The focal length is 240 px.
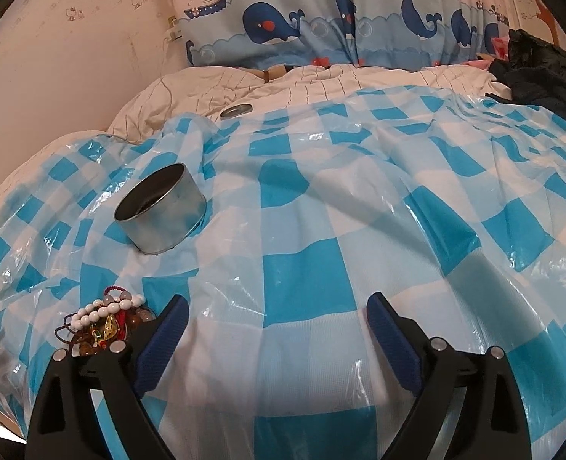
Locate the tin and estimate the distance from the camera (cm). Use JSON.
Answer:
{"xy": [162, 210], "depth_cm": 19.2}

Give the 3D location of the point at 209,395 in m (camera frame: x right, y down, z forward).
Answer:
(-0.035, 0.080, 0.089)

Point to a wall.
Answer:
[66,72]

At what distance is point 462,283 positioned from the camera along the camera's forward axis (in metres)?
0.092

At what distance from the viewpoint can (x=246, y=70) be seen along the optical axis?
0.848 meters

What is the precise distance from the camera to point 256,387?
9.1cm

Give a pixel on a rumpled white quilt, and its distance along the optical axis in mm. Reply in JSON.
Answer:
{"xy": [278, 83], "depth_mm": 714}

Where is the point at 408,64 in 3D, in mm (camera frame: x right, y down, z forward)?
(497, -653, 653)

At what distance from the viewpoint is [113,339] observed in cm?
11.2

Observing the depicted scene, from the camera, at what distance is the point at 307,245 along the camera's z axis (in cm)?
16.2

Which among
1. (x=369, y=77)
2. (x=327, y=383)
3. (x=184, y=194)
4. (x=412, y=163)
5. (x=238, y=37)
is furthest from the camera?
(x=238, y=37)

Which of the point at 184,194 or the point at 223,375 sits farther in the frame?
the point at 184,194

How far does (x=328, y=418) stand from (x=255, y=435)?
0.033 metres

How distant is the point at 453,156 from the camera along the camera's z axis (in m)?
0.183

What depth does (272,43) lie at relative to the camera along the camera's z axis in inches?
30.92

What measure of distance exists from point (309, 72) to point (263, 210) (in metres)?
0.830

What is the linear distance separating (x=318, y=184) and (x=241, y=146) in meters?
0.182

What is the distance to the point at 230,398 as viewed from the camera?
0.087 m

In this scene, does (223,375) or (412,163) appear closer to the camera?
(223,375)

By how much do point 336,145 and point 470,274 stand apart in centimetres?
20.9
